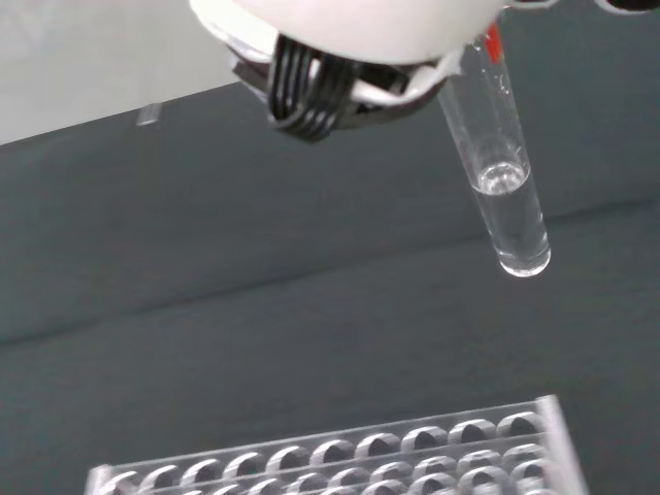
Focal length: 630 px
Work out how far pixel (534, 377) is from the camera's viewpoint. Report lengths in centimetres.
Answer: 39.9 centimetres
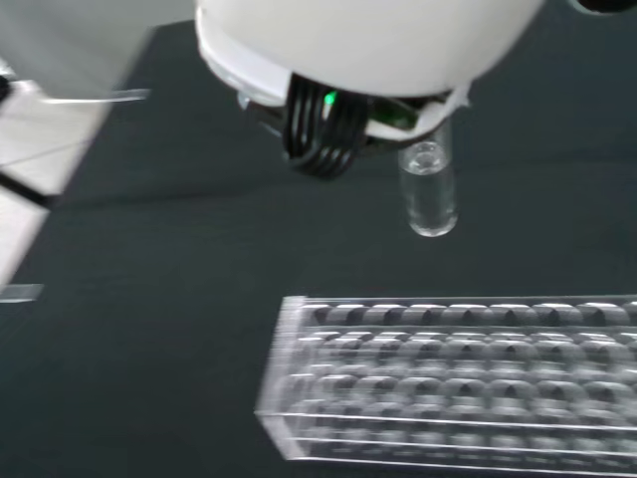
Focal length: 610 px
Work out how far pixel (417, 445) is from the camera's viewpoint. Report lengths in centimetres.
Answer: 38.6 centimetres
